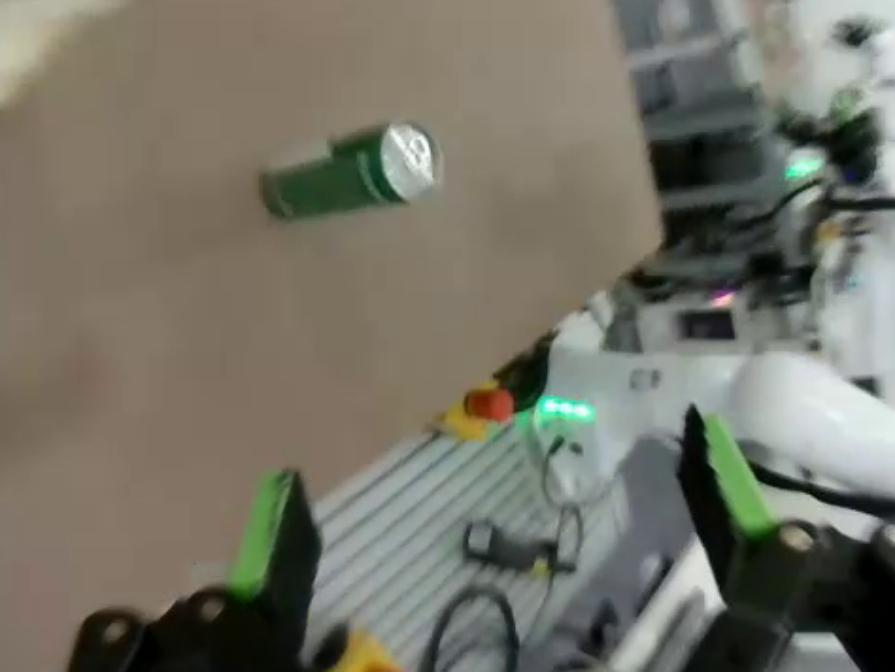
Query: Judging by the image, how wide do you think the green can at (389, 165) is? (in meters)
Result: 0.046 meters.
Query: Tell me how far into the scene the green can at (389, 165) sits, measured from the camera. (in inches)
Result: 15.5 inches.
